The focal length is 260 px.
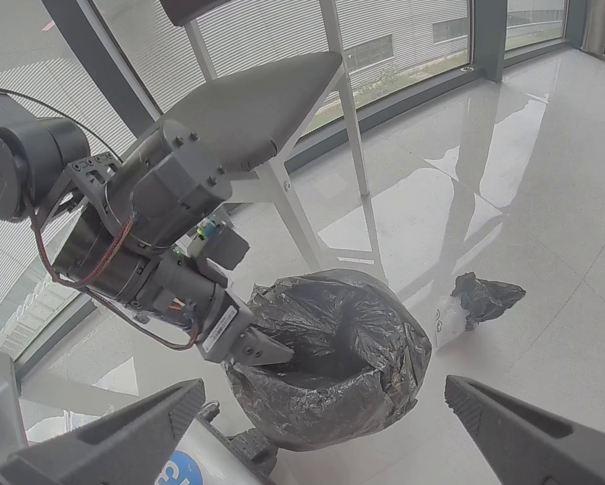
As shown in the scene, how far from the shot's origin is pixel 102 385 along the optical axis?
26.57 inches

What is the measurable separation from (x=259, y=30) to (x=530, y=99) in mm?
1199

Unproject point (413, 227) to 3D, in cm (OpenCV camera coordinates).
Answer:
(30.2, -4.4, 65.6)

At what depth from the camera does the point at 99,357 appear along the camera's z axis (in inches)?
29.49

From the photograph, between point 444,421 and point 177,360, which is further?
point 177,360

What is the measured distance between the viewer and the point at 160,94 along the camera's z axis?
660mm

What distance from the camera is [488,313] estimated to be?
0.35 meters

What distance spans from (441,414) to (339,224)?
1.798 feet

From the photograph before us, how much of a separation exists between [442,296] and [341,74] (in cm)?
51.3

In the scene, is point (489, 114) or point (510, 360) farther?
point (489, 114)

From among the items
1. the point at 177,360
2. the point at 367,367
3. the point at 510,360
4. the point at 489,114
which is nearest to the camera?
the point at 367,367

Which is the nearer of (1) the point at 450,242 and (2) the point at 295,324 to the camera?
(2) the point at 295,324

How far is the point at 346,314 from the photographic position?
0.33 meters

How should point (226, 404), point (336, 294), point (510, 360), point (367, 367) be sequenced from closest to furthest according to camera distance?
point (367, 367) < point (336, 294) < point (510, 360) < point (226, 404)

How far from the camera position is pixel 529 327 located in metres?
0.41

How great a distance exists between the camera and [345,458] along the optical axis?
395 mm

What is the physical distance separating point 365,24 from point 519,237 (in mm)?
904

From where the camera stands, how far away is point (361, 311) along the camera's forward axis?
320 millimetres

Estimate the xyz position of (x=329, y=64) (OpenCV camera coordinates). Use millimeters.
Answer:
(42, -311, 396)

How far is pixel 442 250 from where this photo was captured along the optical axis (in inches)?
23.13

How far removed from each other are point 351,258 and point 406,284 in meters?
0.16

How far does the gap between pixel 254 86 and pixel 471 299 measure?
1.670ft

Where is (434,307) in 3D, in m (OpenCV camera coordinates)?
(0.294, 0.144, 0.517)
